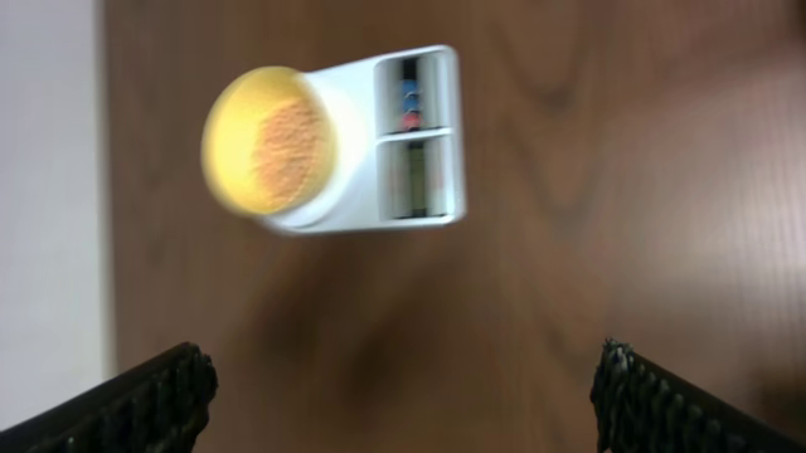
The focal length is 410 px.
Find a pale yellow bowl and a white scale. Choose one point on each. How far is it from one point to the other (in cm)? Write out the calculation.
Pale yellow bowl: pixel (270, 137), depth ~ 37.1 cm
White scale: pixel (362, 201), depth ~ 35.6 cm
Gap in the image plane ~ 10.4 cm
Depth gap = 37.1 - 35.6 = 1.5 cm
Straight-line distance = sqrt(gap in the image plane**2 + depth gap**2) = sqrt(10.4**2 + 1.5**2) = 10.5 cm
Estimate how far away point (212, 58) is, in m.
0.477
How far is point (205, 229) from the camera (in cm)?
45.9
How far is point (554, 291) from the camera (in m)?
0.308
